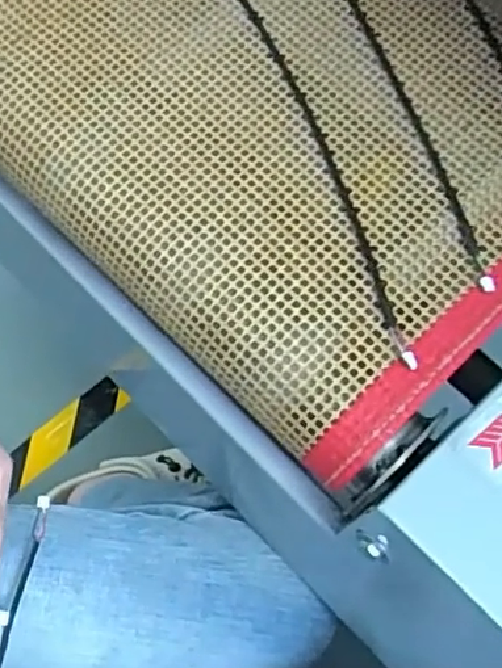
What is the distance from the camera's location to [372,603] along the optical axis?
458 millimetres

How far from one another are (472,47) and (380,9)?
5.3cm

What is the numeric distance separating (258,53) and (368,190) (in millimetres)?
98

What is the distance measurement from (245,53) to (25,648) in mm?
332

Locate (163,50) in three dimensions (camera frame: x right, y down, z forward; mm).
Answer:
(-49, -154, 433)

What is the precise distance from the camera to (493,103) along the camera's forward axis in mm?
437

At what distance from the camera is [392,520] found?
12.92 inches

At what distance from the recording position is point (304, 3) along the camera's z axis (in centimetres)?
44.5

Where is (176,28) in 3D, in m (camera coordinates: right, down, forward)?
(-0.042, -0.167, 0.436)

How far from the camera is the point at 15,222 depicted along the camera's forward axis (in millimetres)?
451

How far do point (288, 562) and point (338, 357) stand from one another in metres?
0.18

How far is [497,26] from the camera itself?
459 mm

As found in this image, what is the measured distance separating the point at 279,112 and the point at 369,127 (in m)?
0.05

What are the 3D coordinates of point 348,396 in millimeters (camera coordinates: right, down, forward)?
(41, 28, 358)

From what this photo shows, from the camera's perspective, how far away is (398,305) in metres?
0.38

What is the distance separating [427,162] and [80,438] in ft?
2.07

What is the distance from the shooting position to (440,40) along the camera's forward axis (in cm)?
44.9

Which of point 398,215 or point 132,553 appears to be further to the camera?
point 132,553

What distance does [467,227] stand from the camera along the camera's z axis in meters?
0.40
